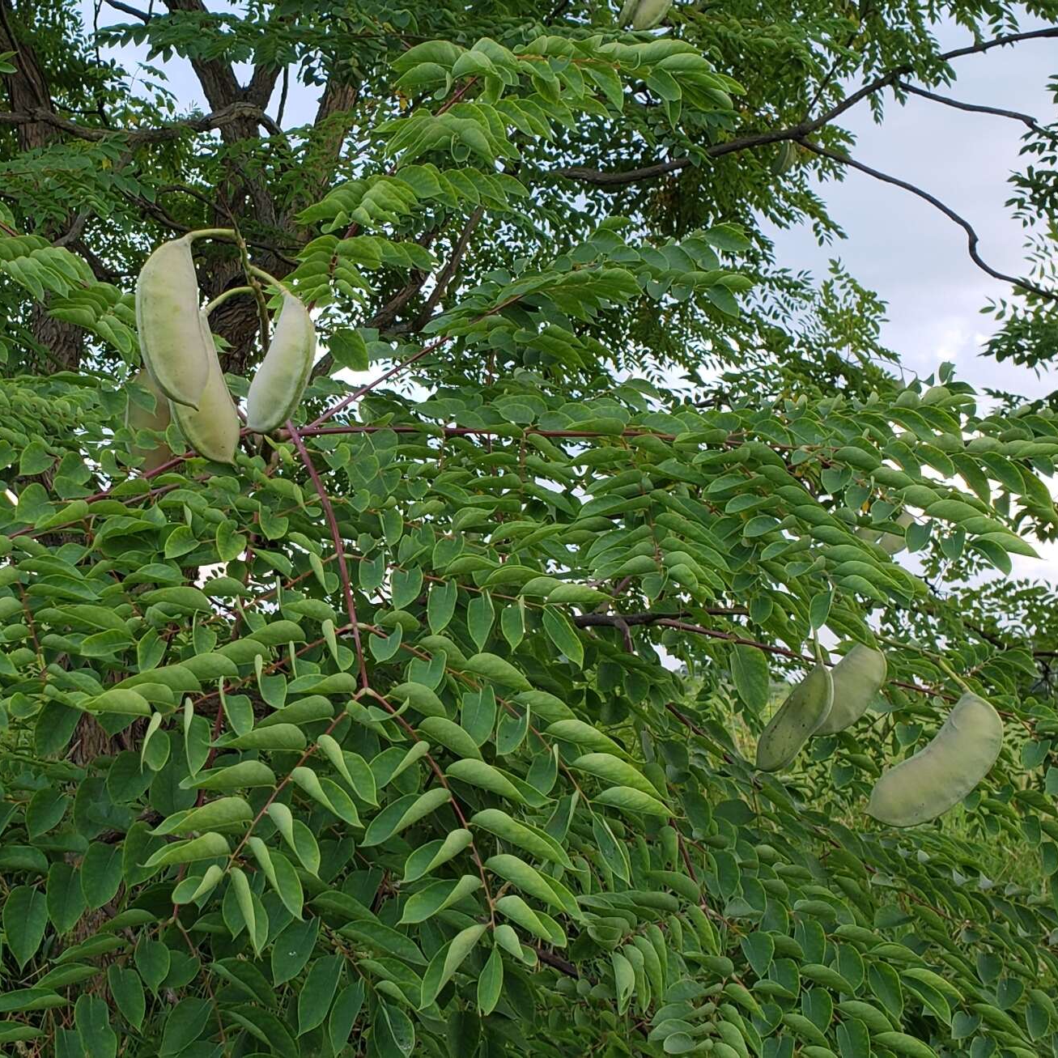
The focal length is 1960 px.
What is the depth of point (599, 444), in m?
1.556
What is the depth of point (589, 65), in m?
1.600
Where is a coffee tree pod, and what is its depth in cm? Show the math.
Pixel: (175, 324)
Endpoints: (163, 243), (186, 406)
Span in the image = sqrt((186 - 163)^2 + (406 - 243)^2) = 165 px
Physical span ≈ 11.5 cm
Distance = focal length * physical span / span in the image = 1960 * 11.5 / 165 = 136.6 cm
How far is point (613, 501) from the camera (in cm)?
149.4
